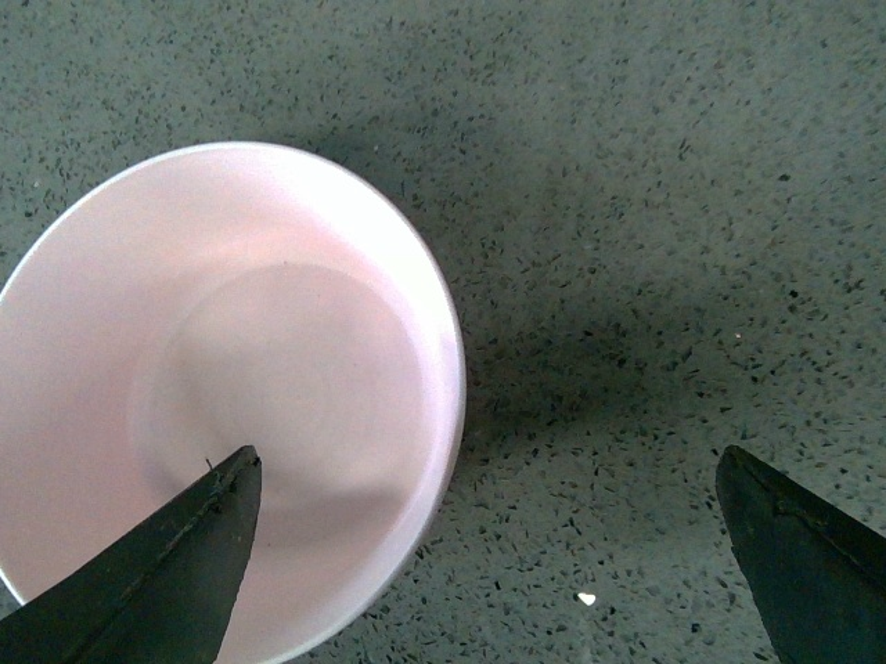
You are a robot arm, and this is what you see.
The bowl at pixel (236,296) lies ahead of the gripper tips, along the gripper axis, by 0.08 meters.
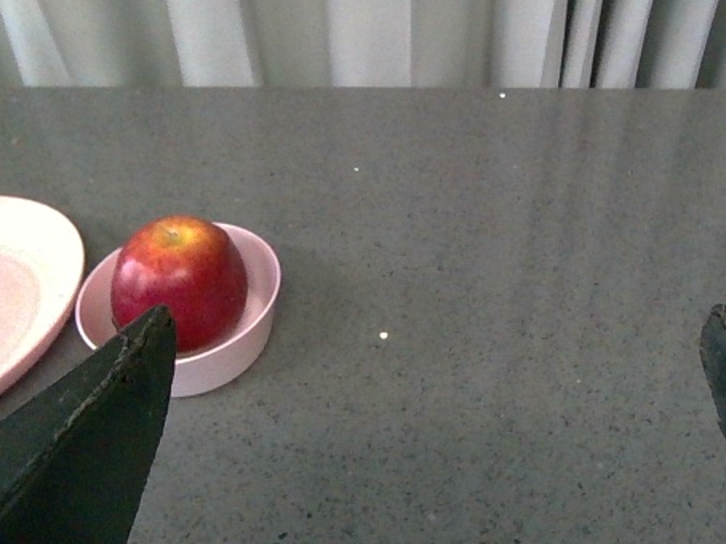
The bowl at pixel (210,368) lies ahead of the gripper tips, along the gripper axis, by 0.18 meters.
